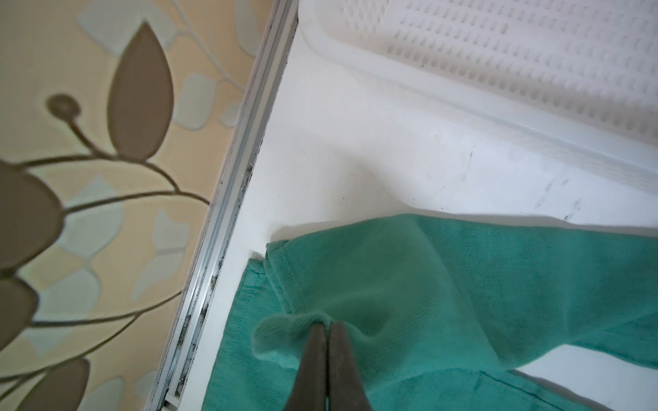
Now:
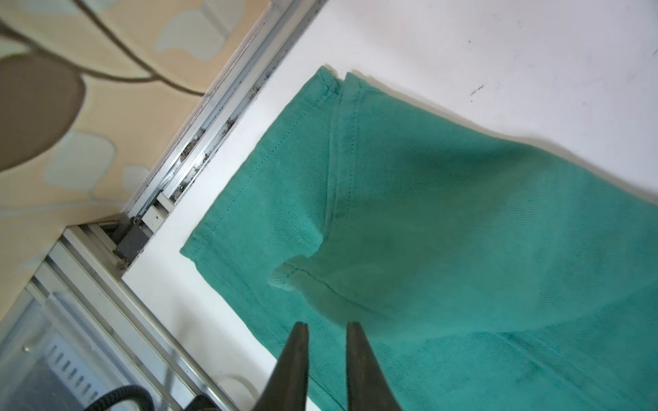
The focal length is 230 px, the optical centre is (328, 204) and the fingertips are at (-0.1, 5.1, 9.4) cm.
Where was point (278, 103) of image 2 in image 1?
[230, 292]
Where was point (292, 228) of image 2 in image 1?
[270, 392]
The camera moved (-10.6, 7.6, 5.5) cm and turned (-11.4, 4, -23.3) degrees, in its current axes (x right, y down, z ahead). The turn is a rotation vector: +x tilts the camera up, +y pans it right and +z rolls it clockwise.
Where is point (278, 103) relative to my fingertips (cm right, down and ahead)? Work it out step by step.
Match in image 1: (230, 292)
Lens distortion: small, but non-square pixels can throw off triangulation
Depth ~ 21.4 cm
Right of the camera ~ -4.6 cm
Down from the camera ~ -8.9 cm
Offset = (right, down, depth) - fingertips = (-4.6, -8.9, 21.4) - (-0.1, 5.1, 9.4) = (-4.5, -14.0, 12.0) cm
Would closing now pinch that exact spot? no
